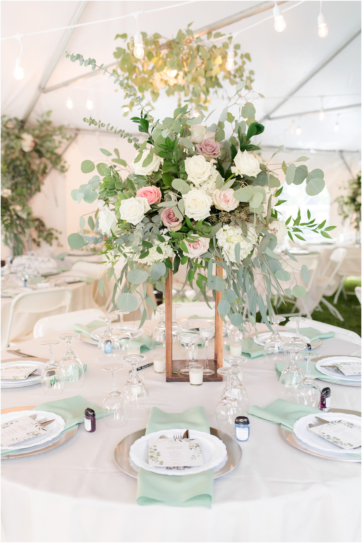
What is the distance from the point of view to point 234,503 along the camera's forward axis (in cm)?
92

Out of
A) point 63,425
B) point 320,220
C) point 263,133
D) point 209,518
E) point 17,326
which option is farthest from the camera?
point 320,220

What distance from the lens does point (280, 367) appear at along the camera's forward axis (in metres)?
1.68

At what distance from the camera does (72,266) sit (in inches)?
211

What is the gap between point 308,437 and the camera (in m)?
1.16

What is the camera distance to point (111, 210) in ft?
4.80

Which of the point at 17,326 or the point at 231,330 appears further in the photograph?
the point at 17,326

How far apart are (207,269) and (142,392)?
19.2 inches

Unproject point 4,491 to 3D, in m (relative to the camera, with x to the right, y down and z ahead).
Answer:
(-0.44, 0.54, 1.02)

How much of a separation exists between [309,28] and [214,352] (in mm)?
4773

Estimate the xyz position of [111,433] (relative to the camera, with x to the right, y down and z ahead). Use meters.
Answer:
(-0.21, 0.48, 1.23)

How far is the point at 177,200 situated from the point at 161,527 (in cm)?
98

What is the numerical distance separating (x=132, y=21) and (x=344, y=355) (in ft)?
13.8

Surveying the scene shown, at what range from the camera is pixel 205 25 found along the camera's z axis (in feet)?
15.3

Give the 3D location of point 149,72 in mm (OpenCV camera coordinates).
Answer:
(-320, -2013, 4184)

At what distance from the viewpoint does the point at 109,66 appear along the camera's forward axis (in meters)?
5.41

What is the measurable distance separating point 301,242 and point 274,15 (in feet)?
25.4

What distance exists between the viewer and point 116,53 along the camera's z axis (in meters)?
3.98

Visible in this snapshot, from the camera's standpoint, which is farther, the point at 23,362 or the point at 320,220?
the point at 320,220

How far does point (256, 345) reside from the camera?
78.9 inches

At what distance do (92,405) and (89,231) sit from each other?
21.1 ft

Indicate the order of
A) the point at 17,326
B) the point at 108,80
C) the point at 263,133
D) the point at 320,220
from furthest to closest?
the point at 320,220 → the point at 263,133 → the point at 108,80 → the point at 17,326

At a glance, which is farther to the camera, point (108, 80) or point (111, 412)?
point (108, 80)
